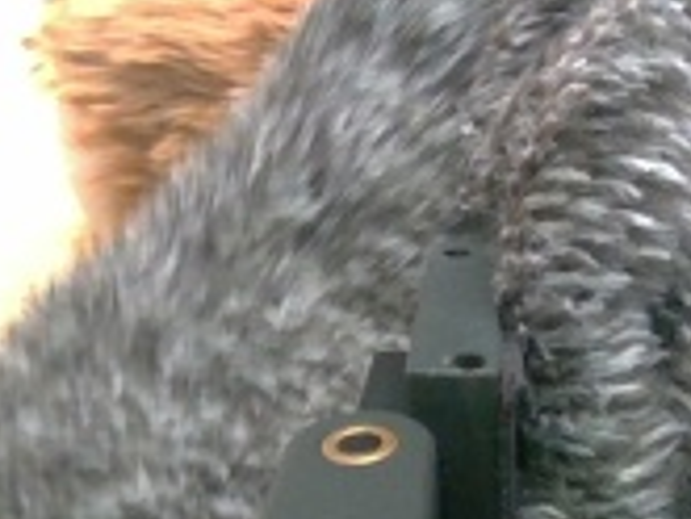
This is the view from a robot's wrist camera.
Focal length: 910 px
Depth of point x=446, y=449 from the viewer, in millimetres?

Maybe 81 millimetres.

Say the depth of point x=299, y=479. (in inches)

I'd say 3 inches.

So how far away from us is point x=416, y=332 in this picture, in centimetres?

Somewhere near 9 centimetres.

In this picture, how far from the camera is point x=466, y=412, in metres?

About 0.08 metres from the camera.

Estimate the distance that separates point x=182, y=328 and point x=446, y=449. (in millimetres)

It comes to 55 millimetres.

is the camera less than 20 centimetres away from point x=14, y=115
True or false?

false

